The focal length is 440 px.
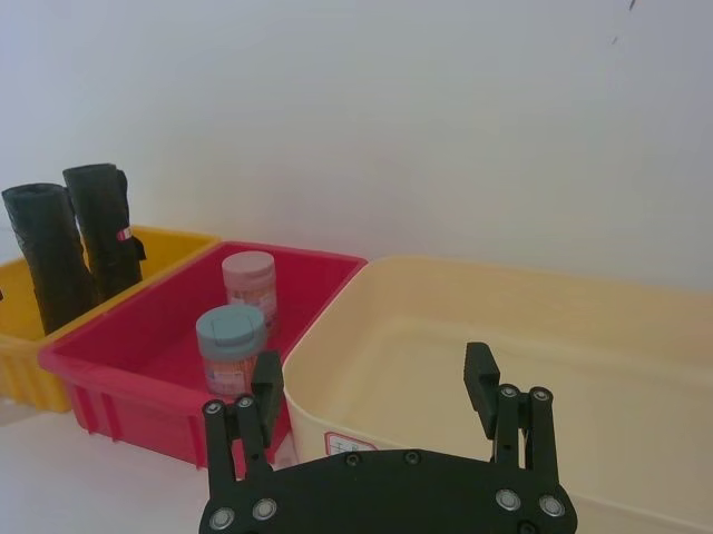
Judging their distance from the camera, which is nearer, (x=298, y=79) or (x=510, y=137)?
(x=510, y=137)

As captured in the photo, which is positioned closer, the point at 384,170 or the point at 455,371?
the point at 455,371

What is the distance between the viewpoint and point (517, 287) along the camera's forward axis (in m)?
0.42

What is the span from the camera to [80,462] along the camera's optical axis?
1.005ft

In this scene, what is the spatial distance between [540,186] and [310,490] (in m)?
0.41

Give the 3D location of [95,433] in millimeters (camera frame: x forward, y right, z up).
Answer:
(327, -199, -126)

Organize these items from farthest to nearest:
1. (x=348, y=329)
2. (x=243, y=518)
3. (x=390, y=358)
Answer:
(x=390, y=358) → (x=348, y=329) → (x=243, y=518)

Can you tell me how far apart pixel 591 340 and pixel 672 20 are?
0.28 m

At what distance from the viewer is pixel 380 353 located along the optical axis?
1.379ft

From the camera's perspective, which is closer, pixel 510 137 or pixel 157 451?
pixel 157 451

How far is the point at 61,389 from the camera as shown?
333mm

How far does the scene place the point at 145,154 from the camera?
1.890ft

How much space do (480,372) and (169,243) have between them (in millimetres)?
453

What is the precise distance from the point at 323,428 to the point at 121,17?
53.4 cm

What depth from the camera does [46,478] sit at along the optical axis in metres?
0.29

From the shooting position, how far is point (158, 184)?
23.21 inches

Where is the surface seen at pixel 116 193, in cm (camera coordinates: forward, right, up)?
(43.3, -24.1, 7.4)

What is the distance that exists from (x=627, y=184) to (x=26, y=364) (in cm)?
53.3

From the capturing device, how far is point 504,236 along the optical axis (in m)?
0.47

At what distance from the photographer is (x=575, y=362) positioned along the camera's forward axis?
0.41 metres

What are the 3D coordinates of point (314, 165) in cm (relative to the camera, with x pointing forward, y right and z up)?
(51.0, -5.1, 11.9)

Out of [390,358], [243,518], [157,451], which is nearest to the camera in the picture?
[243,518]

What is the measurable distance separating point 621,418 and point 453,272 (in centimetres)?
18.8
